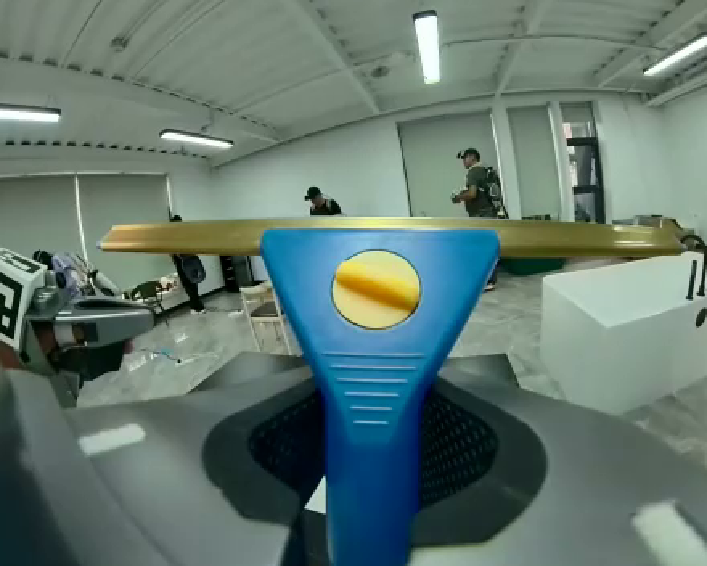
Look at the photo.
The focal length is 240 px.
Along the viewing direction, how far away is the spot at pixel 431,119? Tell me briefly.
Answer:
Somewhere near 3.28 meters.
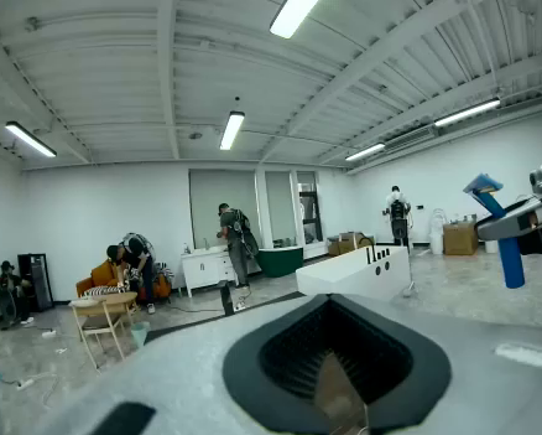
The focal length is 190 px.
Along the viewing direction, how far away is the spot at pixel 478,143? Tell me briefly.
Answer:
Somewhere near 2.21 meters.
